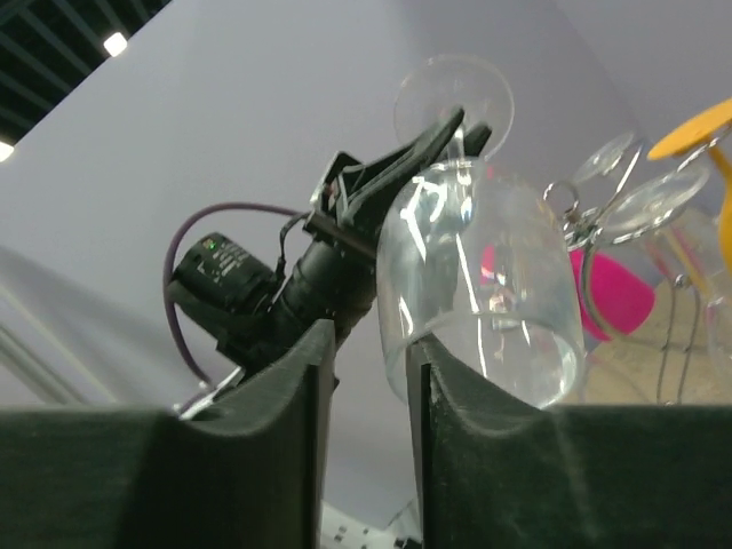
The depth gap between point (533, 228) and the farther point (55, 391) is 51.0 centimetres.
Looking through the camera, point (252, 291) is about 30.0 centimetres away.
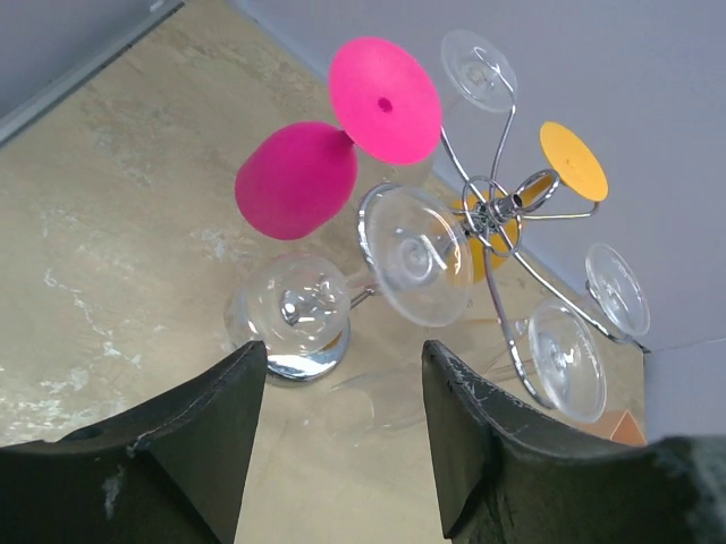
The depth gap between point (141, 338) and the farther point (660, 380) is 52.2 centimetres.
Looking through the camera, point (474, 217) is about 27.7 centimetres away.
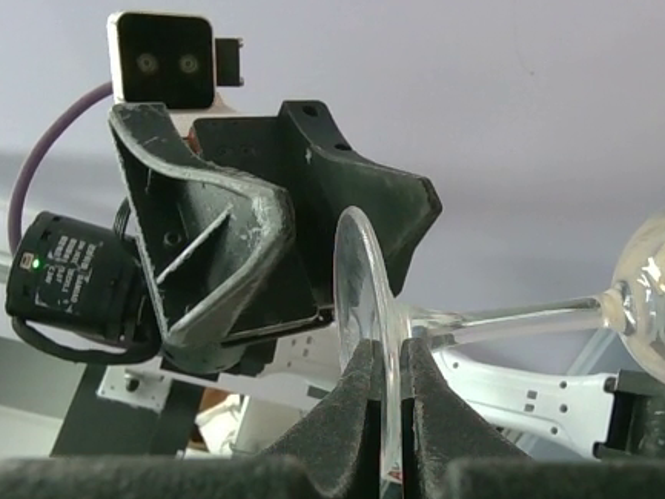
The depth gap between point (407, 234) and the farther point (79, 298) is 9.6 centimetres.
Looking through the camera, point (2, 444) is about 276.8 centimetres away.
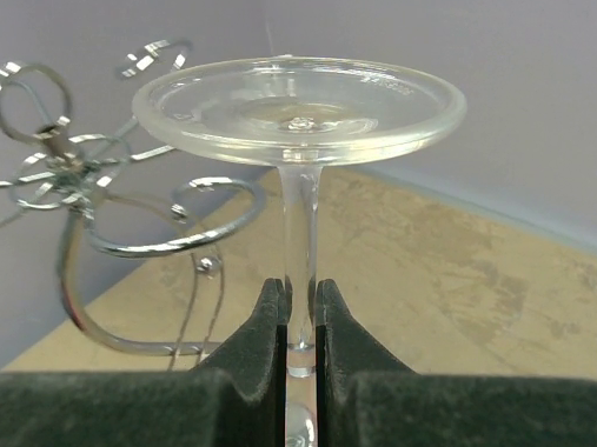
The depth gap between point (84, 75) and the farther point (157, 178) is 11.3 centimetres.
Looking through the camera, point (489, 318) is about 47.9 centimetres away.
